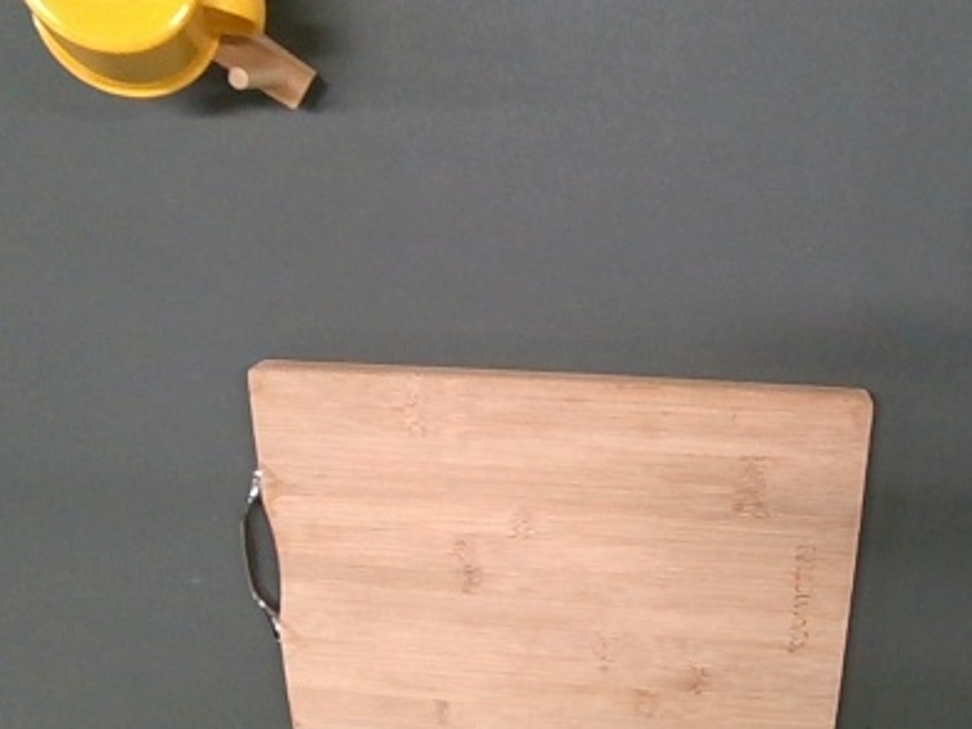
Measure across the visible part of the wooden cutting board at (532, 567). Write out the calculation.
Real span ≈ 32.3 cm
Edge pixels: (279, 554), (851, 584)
Span in pixels = √((851 - 279)² + (584 - 554)²) = 573 px
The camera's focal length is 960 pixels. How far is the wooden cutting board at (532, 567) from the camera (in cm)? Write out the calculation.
Distance from the camera = focal length · real span / span in pixels = 960 · 32.3 / 573 = 54.1 cm
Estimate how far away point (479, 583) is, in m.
0.545
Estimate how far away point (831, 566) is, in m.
0.517
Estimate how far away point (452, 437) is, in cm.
51.6
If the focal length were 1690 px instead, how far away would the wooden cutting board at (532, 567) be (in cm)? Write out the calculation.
Distance from the camera = focal length · real span / span in pixels = 1690 · 32.3 / 573 = 95.3 cm
